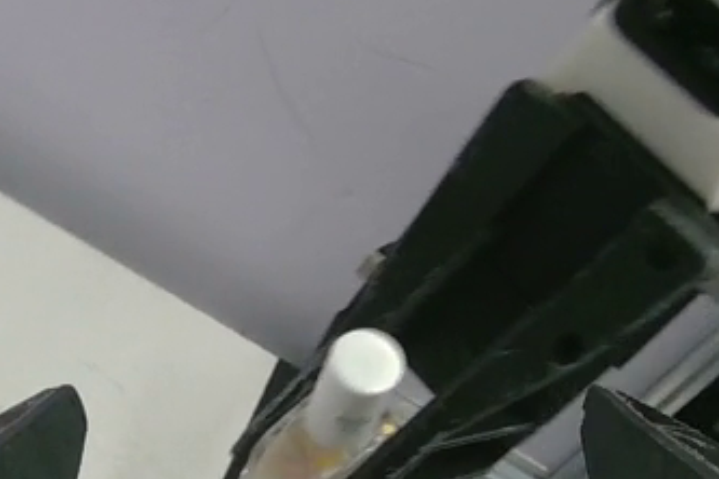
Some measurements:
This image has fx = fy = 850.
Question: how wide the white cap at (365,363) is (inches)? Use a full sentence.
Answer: Side to side, the width of the white cap at (365,363) is about 0.6 inches.

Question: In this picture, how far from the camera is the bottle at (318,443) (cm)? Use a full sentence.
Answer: The distance between the lens and the bottle at (318,443) is 19.9 centimeters.

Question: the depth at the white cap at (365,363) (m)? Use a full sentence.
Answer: The depth of the white cap at (365,363) is 0.180 meters.

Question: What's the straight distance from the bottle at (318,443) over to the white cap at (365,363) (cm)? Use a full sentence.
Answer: The bottle at (318,443) and the white cap at (365,363) are 2.9 centimeters apart.

